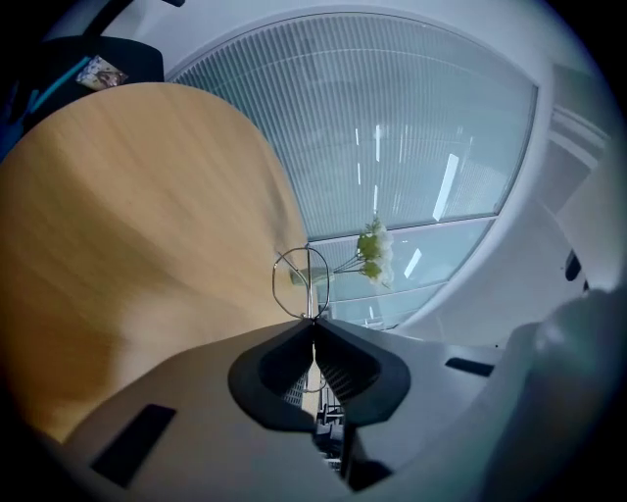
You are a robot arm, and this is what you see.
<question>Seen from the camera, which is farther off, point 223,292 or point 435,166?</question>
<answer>point 435,166</answer>
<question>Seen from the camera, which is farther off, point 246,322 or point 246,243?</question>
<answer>point 246,243</answer>
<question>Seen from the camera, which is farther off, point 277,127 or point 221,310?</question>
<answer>point 277,127</answer>
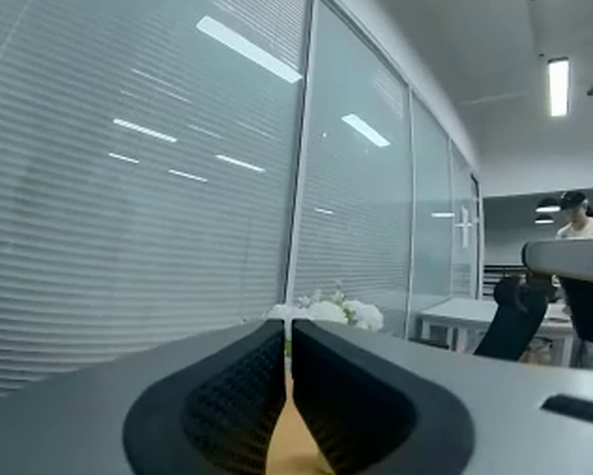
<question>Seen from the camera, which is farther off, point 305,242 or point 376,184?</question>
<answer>point 376,184</answer>
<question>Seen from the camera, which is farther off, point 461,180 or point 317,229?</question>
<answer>point 461,180</answer>
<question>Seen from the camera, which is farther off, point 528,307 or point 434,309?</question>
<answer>point 434,309</answer>
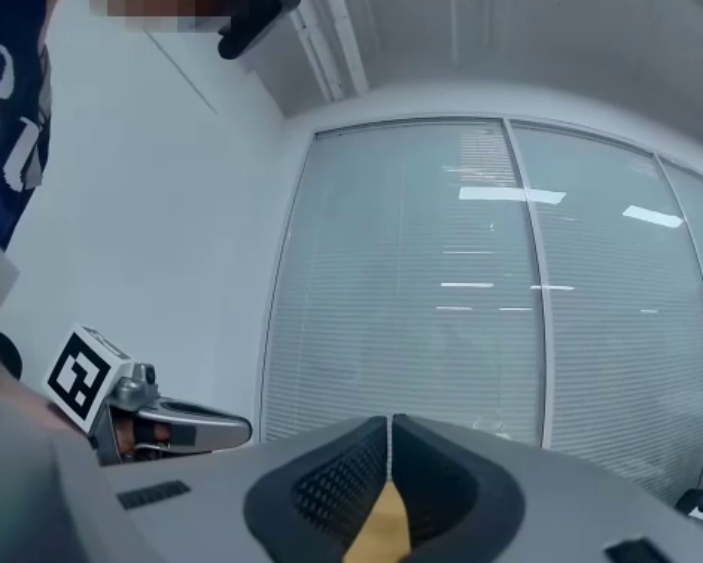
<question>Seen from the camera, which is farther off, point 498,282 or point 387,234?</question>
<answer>point 387,234</answer>
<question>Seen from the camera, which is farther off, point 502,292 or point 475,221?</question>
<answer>point 475,221</answer>
